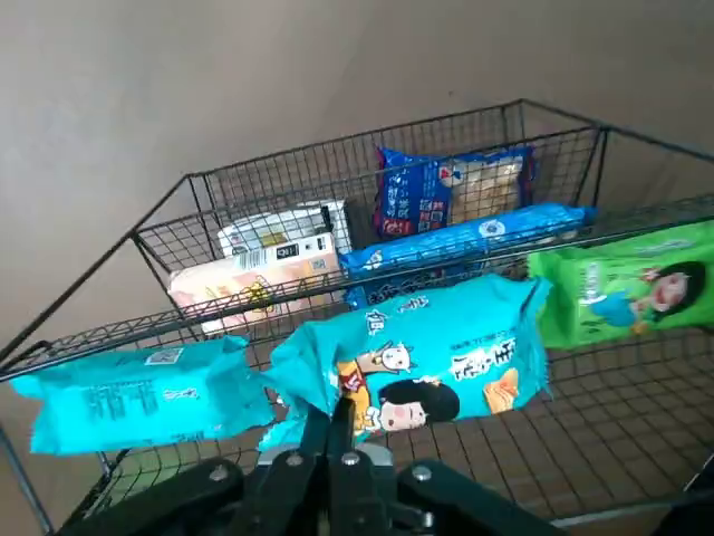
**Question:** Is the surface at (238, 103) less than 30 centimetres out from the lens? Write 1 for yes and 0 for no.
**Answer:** 0

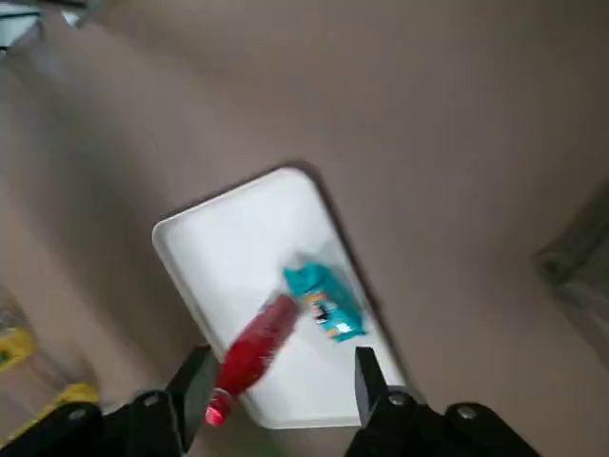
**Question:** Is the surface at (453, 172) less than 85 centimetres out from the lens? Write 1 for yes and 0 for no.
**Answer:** 1

